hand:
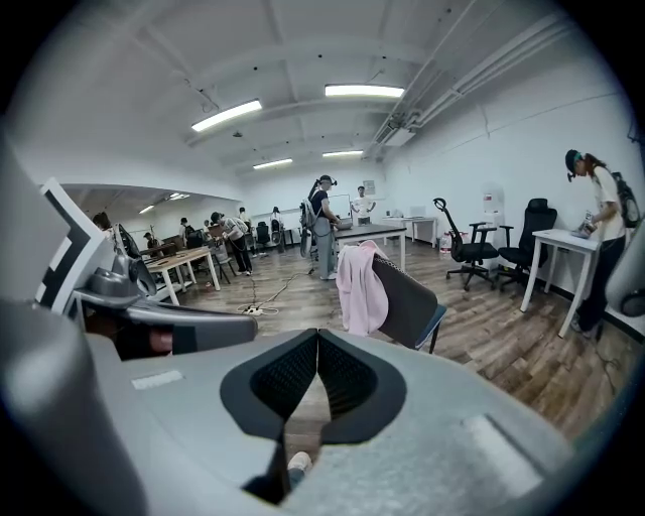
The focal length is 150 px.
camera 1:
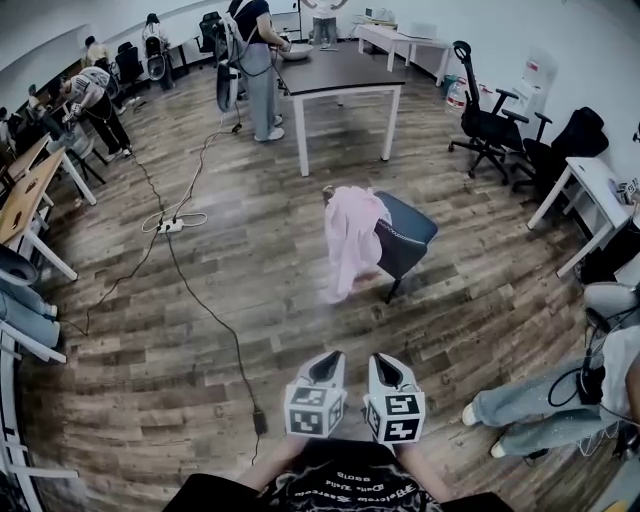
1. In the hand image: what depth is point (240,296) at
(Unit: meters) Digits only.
2.04
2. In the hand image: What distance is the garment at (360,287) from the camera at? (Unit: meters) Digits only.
0.47
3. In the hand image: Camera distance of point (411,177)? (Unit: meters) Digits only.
3.50
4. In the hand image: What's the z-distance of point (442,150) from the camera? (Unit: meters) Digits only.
2.19
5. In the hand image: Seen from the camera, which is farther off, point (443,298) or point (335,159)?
point (335,159)
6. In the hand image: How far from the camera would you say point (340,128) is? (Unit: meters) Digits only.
3.35
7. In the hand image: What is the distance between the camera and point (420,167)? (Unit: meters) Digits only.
3.05
